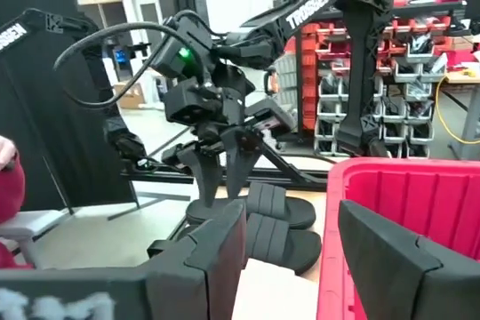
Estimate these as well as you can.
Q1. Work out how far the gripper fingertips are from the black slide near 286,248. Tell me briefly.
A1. About 38.6 cm.

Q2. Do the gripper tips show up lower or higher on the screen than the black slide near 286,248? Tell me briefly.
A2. The gripper tips are higher in the picture.

